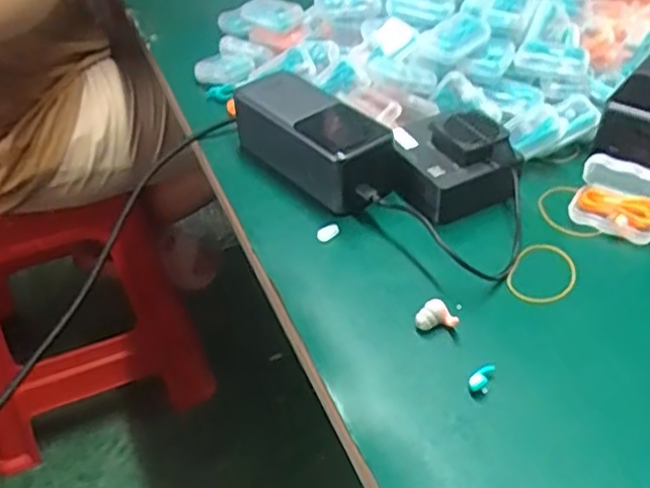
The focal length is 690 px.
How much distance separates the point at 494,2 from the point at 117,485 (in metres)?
0.93

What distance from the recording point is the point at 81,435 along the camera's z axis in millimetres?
1167

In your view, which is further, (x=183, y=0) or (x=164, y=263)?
(x=164, y=263)

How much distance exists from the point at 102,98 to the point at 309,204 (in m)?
0.36

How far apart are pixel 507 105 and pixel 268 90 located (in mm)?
179

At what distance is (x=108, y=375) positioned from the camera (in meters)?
1.12

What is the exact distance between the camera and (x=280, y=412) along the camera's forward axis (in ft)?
3.83

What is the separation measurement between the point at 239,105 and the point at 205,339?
29.33 inches

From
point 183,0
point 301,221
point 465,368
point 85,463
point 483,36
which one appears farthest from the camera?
point 85,463

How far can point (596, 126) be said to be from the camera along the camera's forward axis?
0.50 meters

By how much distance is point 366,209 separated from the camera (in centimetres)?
46.8

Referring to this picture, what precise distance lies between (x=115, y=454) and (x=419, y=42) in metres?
0.90

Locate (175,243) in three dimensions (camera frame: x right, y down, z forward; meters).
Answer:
(-0.255, -0.001, 1.179)

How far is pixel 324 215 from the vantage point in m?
0.47

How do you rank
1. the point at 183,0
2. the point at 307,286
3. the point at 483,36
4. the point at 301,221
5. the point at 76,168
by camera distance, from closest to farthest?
1. the point at 307,286
2. the point at 301,221
3. the point at 483,36
4. the point at 183,0
5. the point at 76,168

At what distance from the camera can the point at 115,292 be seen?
1.17 meters

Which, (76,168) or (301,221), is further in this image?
(76,168)

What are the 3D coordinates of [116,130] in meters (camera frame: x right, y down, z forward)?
(-0.230, -0.126, 0.762)

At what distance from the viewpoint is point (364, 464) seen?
333mm

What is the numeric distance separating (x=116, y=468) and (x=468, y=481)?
94.8cm

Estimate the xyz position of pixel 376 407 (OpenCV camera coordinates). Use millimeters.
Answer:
(26, 84, 356)

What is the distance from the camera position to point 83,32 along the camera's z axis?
30.91 inches

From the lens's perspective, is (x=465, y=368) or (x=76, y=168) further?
(x=76, y=168)
